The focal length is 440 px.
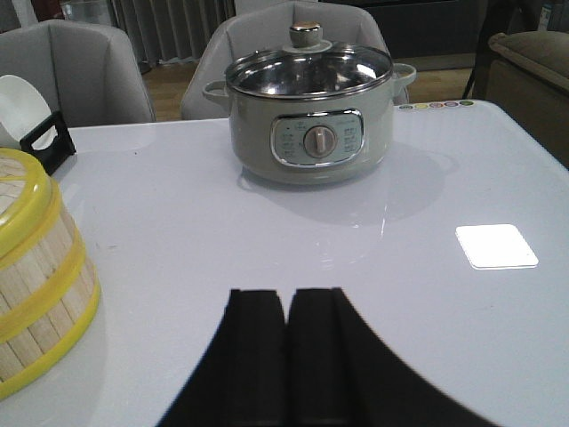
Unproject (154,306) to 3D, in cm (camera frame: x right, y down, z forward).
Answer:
(-13.1, 10.6, 45.4)

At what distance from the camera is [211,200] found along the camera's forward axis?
61.7cm

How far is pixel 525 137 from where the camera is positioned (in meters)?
0.705

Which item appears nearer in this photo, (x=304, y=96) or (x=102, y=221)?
(x=304, y=96)

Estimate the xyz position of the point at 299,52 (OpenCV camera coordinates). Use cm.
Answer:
(2.4, -20.4, 59.5)

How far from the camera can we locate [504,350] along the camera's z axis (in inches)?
14.87

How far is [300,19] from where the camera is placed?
0.962 meters

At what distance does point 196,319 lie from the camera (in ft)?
1.424

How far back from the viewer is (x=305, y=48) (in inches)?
23.51

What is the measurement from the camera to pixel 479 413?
1.090ft

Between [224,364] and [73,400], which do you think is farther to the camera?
[73,400]

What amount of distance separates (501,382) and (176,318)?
11.60 inches

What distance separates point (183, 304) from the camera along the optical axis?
1.486 feet

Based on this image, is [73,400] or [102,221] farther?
[102,221]

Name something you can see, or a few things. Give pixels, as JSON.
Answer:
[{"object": "glass lid", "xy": [304, 75]}]

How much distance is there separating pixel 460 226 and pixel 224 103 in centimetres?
35.2

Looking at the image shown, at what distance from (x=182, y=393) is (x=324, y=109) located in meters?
0.489

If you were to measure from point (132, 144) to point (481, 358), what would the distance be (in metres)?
0.650
